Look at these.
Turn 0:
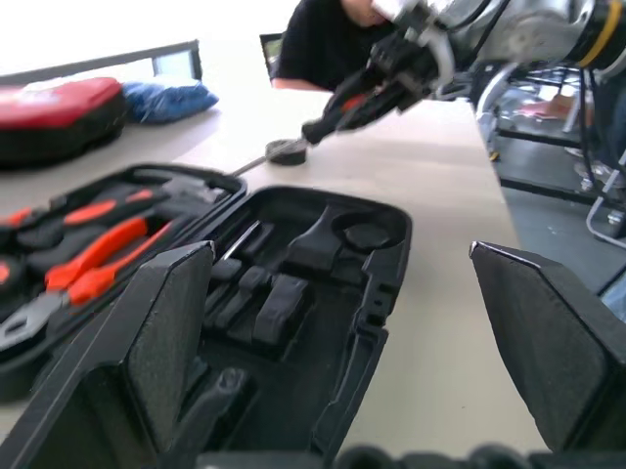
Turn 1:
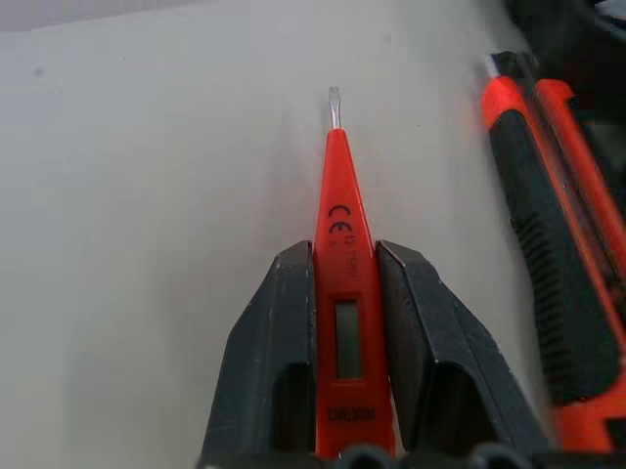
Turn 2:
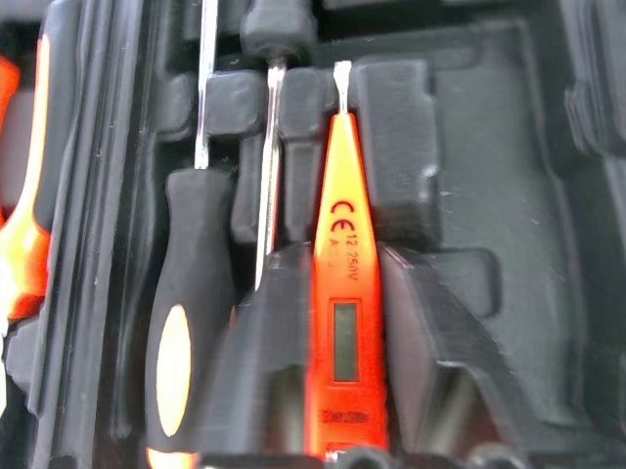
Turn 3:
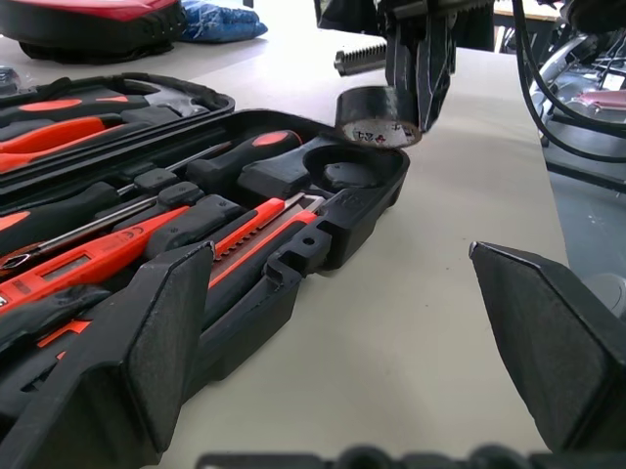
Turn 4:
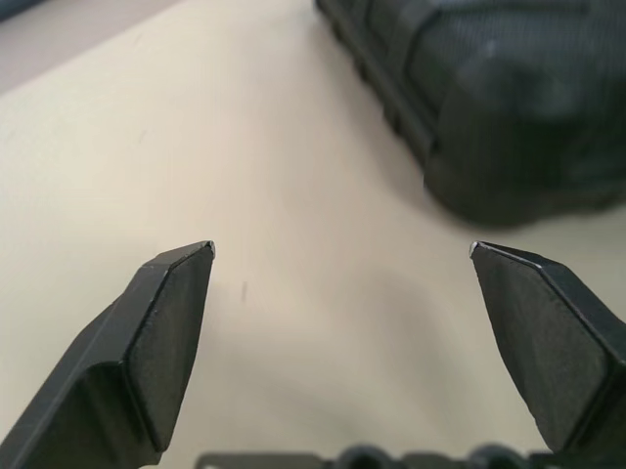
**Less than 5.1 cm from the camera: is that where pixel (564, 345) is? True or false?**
False.

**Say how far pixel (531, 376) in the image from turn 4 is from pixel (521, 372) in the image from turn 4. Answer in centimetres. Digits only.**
0.4

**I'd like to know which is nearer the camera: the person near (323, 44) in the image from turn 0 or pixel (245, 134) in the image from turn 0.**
pixel (245, 134) in the image from turn 0

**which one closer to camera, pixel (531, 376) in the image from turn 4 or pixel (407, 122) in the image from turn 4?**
pixel (531, 376) in the image from turn 4

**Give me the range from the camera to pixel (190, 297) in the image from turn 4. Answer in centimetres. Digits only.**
8.3

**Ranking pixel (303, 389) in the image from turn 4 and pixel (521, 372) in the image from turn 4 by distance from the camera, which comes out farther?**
pixel (303, 389) in the image from turn 4

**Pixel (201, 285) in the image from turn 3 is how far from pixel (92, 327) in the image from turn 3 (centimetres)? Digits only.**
3.4

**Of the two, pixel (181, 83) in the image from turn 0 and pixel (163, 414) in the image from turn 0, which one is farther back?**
pixel (181, 83) in the image from turn 0

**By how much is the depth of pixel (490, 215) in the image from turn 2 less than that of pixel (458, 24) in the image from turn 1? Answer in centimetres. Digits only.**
3.2

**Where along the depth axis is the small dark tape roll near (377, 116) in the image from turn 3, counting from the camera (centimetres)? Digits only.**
19.6

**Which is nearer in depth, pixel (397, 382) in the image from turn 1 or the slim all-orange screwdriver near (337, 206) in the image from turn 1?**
pixel (397, 382) in the image from turn 1

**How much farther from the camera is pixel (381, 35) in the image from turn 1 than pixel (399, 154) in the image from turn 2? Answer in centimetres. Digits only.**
4.0

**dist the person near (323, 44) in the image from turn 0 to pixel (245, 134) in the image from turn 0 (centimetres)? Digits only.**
50.9

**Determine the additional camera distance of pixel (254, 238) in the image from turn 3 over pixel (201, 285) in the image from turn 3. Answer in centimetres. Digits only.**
7.6

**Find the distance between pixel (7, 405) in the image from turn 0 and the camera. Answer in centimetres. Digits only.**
18.2

